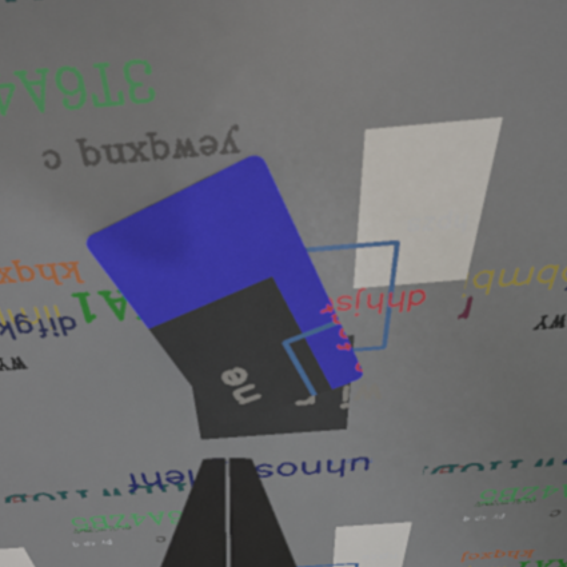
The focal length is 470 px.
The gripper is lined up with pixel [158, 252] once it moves two centimetres to the left and three centimetres up.
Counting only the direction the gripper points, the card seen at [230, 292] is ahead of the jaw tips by five centimetres.
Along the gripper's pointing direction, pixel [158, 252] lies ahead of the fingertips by five centimetres.
